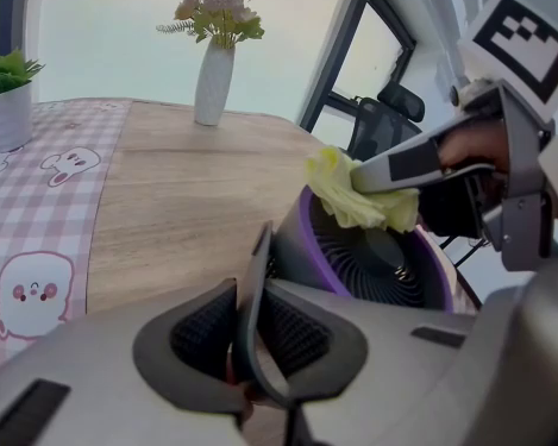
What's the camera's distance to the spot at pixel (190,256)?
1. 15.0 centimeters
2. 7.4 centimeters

1. 15.0 centimeters

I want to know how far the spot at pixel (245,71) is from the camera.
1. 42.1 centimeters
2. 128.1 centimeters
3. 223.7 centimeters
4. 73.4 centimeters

4. 73.4 centimeters

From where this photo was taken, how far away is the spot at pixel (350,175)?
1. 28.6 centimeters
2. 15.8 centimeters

2. 15.8 centimeters

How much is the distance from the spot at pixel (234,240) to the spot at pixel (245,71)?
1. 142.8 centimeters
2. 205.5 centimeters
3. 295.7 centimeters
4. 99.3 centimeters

4. 99.3 centimeters

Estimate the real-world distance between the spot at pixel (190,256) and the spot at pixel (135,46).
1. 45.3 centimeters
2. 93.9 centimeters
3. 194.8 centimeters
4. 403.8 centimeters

2. 93.9 centimeters

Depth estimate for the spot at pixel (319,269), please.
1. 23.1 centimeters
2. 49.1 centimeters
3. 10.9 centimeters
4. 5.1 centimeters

3. 10.9 centimeters

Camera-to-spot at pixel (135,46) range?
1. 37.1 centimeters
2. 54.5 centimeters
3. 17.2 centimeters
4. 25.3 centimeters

1. 37.1 centimeters

